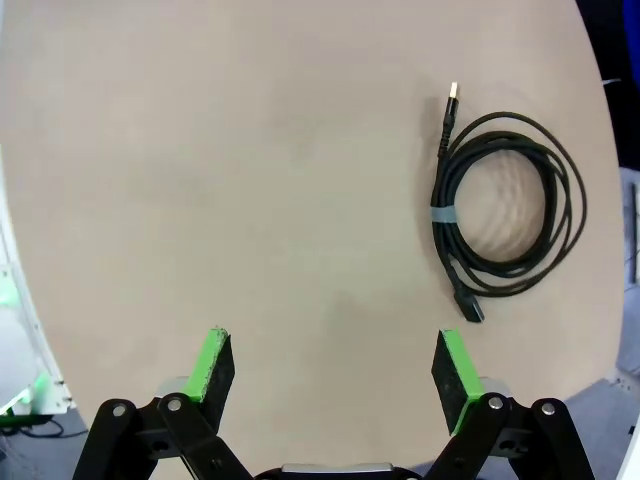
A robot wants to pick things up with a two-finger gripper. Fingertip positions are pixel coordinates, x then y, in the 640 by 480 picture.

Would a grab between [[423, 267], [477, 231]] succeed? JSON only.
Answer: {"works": true}

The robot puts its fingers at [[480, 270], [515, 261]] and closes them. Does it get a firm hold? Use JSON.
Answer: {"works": false, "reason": "too_narrow"}

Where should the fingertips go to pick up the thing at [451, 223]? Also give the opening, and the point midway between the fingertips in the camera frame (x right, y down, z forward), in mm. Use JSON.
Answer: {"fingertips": [[494, 286], [502, 244]], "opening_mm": 36, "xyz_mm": [150, 16, 282]}

